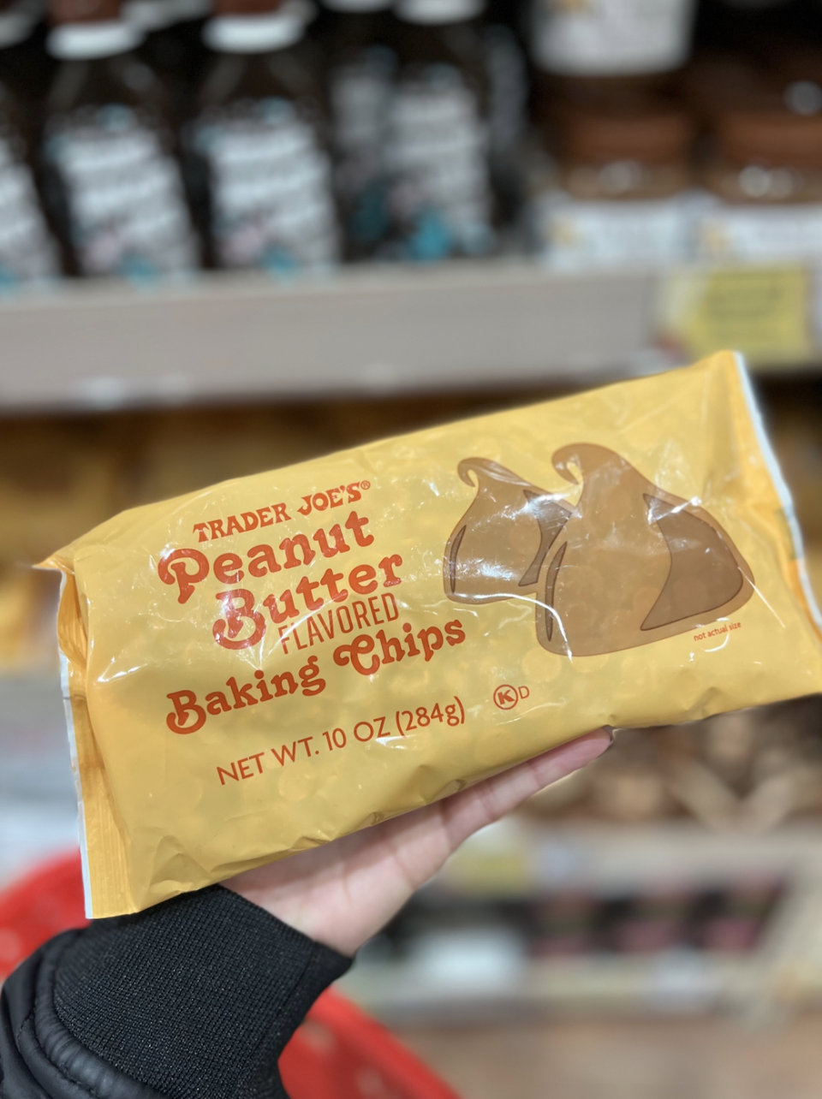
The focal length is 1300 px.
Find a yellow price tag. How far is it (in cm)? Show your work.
Position in the image: (739, 312)
Endpoints: (658, 308), (810, 316)
Apparent span = √((810 − 658)² + (316 − 308)²) = 152 px
Physical span ≈ 8.5 cm
Depth = focal length × physical span ÷ apparent span = 1300 × 8.5 ÷ 152 = 72.7 cm
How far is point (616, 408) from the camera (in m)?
0.628
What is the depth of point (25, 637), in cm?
87.1
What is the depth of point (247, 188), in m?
0.723
